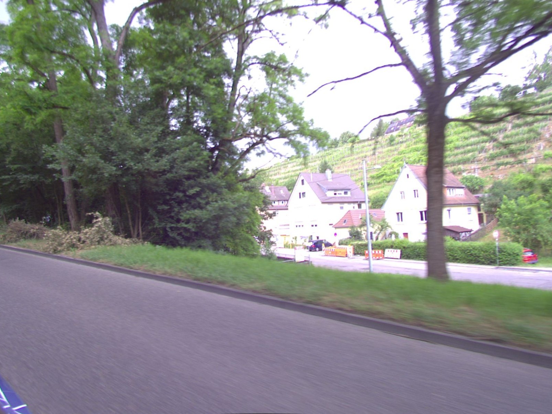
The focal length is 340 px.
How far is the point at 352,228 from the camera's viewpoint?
46447 mm

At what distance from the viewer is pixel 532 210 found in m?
32.5

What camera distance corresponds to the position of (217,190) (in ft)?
48.5

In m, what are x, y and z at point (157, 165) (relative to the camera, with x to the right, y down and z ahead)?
(-4.36, -1.50, 12.52)

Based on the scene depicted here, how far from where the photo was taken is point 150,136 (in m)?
12.8

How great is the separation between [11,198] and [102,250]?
17816mm

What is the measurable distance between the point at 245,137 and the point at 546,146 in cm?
6525

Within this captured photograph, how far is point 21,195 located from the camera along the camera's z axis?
77.3 ft

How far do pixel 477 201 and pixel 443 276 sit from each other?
967 inches

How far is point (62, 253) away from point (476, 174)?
2681 inches

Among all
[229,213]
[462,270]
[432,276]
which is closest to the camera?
[229,213]

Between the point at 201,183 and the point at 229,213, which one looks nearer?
the point at 229,213

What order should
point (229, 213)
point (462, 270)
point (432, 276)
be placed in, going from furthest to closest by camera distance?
point (462, 270) > point (432, 276) > point (229, 213)

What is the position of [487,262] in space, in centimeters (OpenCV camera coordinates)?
(1808, 457, 3016)

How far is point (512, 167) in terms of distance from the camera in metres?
58.4

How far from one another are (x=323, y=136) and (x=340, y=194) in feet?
141

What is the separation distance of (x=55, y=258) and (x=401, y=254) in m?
34.2

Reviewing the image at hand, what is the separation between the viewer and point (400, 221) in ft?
160

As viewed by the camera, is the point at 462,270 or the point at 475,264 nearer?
the point at 462,270

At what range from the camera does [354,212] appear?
54987mm

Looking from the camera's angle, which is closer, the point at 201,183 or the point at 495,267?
the point at 201,183

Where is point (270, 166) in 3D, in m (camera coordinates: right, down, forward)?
(-0.29, -1.97, 17.15)

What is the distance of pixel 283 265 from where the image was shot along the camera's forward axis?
40.2 metres
